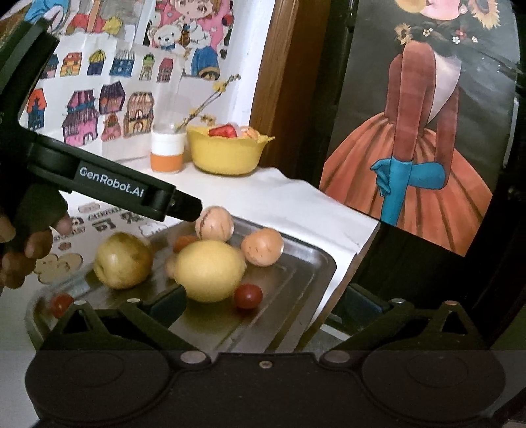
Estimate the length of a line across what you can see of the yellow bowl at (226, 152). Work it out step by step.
Physical span: about 16.9 cm
Edge pixels: (190, 151), (262, 151)
Span in the image = 262 - 190 = 72 px
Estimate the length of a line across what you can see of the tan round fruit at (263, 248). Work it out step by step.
Physical span: about 4.1 cm
Edge pixels: (256, 231), (271, 265)
Span in the image = sqrt((271 - 256)^2 + (265 - 231)^2) = 37 px
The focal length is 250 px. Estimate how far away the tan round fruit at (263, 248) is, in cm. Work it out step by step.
Distance = focal length * physical span / span in the image = 250 * 4.1 / 37 = 27.7 cm
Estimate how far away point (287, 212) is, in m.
0.453
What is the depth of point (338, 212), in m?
0.503
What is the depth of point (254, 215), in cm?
41.5
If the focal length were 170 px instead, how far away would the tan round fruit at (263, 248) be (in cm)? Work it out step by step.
Distance = focal length * physical span / span in the image = 170 * 4.1 / 37 = 18.8 cm
